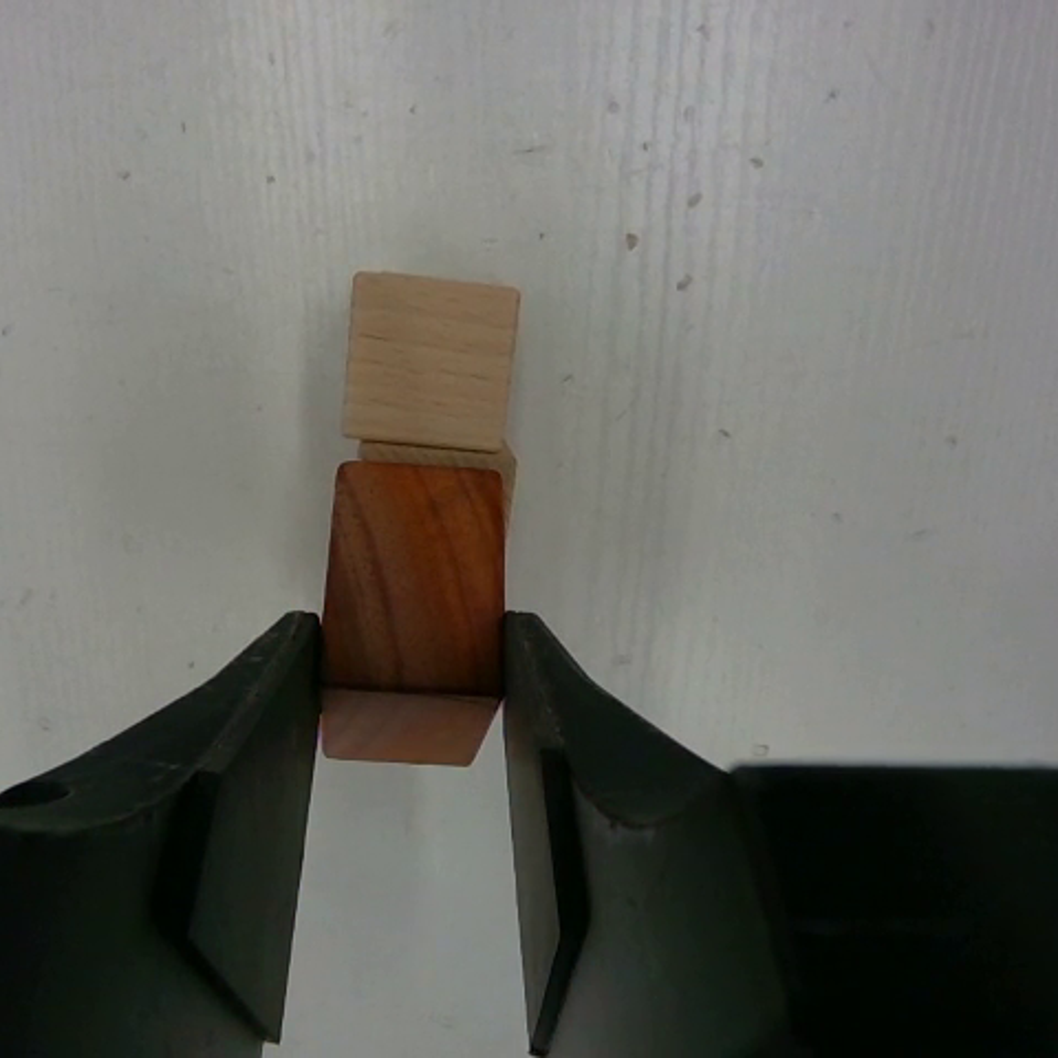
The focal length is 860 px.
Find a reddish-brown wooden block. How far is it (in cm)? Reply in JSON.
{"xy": [371, 726], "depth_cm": 16.3}
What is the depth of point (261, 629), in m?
0.217
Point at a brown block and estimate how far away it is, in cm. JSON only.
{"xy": [428, 340], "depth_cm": 15.7}
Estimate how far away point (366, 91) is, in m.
0.187
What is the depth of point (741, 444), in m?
0.211
